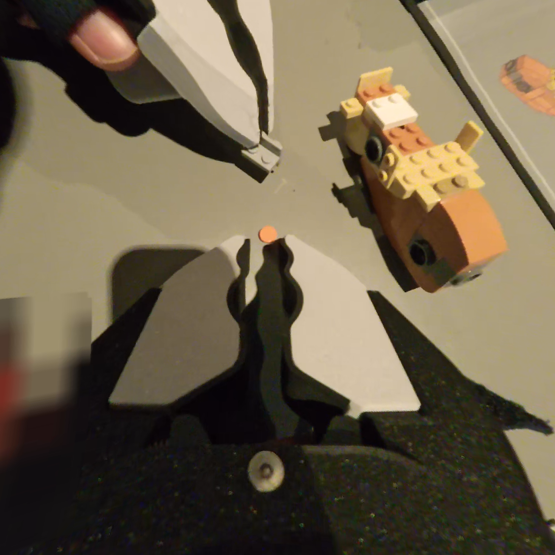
Question: Hey, which is nearer the camera, the half-built lego model at pixel (424,181) or the point at (453,304)? Reply in plain English.
Answer: From the camera's viewpoint, the closer of the half-built lego model at pixel (424,181) and the point at (453,304) is the half-built lego model at pixel (424,181).

Question: Give me the range from the camera to the point at (403,381). I need it in cm. Reply in plain English.
Answer: The distance between the lens and the point at (403,381) is 7.1cm.

Question: How far into the scene is the small grey brick at pixel (261,156), counting from the camera (cm)? Reply in plain English.
Answer: From the lens, the small grey brick at pixel (261,156) is about 13.5cm away.

Question: How far does the camera sit from the tiny round orange stud at pixel (267,234) (cm)? Reply in plain English.
Answer: Seen from the camera, the tiny round orange stud at pixel (267,234) lies at a depth of 14.8cm.

Question: Which is at a greater distance from the camera, the point at (425,423) or the point at (272,213)? Reply in plain English.
Answer: For the point at (425,423) versus the point at (272,213), the deeper object is the point at (272,213).

Question: Say the depth of the point at (179,153). I need it in cm. Reply in plain English.
Answer: Seen from the camera, the point at (179,153) lies at a depth of 15.0cm.

